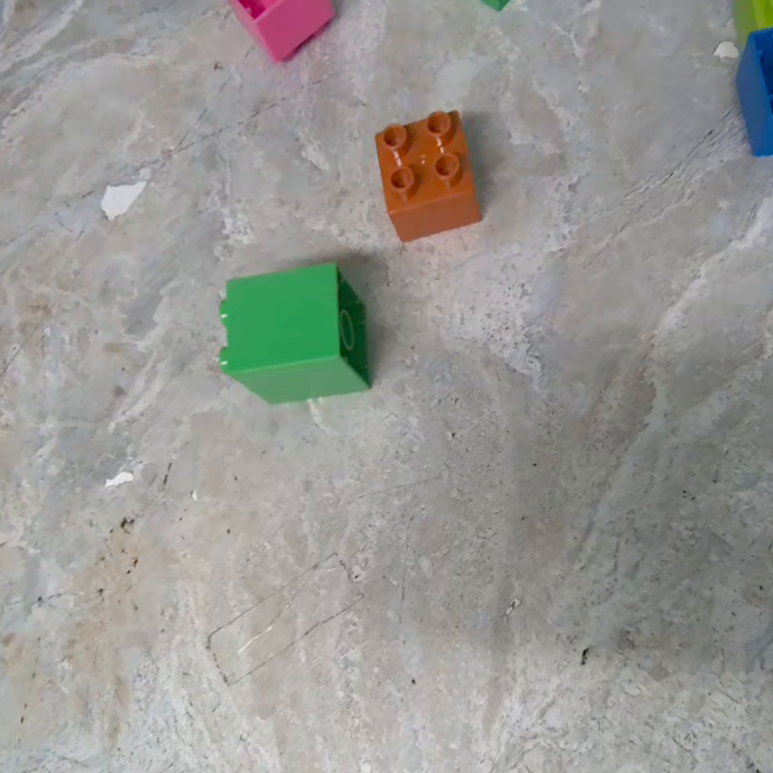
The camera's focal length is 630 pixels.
I need the width of the orange brick at x=431, y=200. Measure in cm. A rough figure will do.
3 centimeters
Need depth of the green brick at x=295, y=317 from the camera. Measure in cm. A rough figure will do.
21 centimeters
